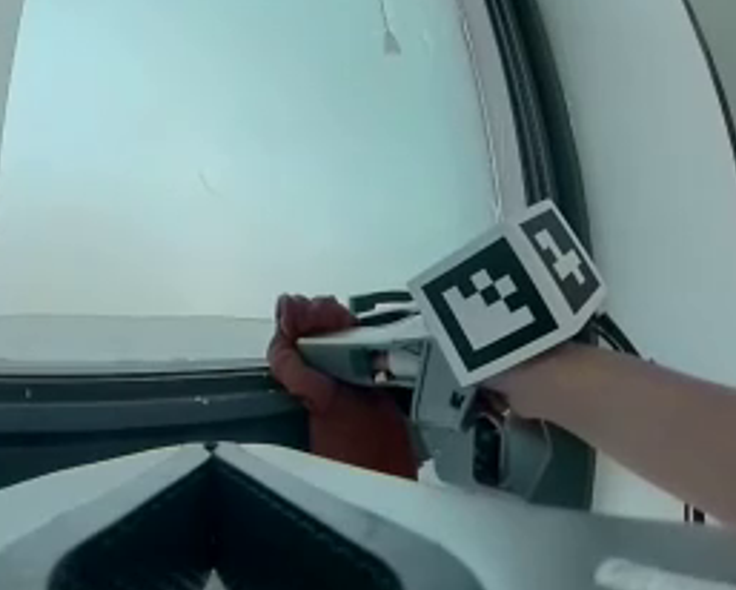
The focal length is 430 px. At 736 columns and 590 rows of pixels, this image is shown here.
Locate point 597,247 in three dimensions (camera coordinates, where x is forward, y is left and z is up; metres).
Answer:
(0.749, -0.387, 0.070)

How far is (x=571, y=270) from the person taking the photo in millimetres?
236

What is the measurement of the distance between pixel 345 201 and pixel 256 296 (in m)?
0.16

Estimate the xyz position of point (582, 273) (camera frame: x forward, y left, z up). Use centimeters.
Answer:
(24.3, -11.7, 1.0)

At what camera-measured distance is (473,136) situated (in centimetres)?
71.9

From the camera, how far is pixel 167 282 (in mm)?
326

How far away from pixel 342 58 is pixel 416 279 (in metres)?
0.39

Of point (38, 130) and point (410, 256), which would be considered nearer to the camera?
point (38, 130)

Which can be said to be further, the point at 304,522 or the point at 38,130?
the point at 38,130

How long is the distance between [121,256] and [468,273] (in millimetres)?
249

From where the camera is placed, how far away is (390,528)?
3.15 inches

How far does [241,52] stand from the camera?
1.288 feet

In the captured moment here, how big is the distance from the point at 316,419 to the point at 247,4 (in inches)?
16.80

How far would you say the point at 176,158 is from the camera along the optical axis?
335 mm

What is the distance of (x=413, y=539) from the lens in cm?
7.7

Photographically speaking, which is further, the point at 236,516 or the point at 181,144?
the point at 181,144

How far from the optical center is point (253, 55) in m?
0.40

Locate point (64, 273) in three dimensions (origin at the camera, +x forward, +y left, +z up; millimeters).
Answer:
(264, 218, 11)

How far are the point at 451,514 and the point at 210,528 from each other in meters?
0.06

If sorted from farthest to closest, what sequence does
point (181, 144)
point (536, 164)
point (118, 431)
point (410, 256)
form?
1. point (536, 164)
2. point (410, 256)
3. point (181, 144)
4. point (118, 431)

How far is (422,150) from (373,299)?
10.30 inches

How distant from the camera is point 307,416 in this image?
32.9cm

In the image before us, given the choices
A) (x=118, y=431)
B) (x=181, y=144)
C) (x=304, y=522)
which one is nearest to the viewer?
(x=304, y=522)
